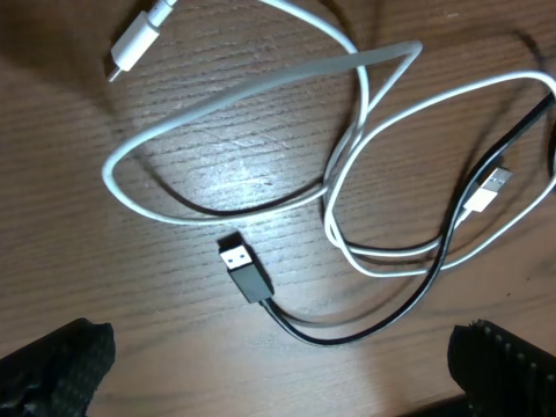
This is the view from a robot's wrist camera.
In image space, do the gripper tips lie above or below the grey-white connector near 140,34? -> The gripper tips appear below the grey-white connector near 140,34 in the shot.
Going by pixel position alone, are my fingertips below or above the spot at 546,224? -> The fingertips appear below the spot at 546,224 in the camera image.
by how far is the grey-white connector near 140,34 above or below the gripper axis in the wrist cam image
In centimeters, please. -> In the end effector frame, the vertical misalignment between the approach axis and the grey-white connector near 140,34 is 7.0 cm up.
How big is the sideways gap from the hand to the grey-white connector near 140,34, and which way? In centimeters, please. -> To line the gripper up with the grey-white connector near 140,34, it needs to move 4.3 cm left.
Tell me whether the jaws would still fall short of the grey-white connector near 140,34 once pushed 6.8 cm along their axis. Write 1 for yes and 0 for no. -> 0
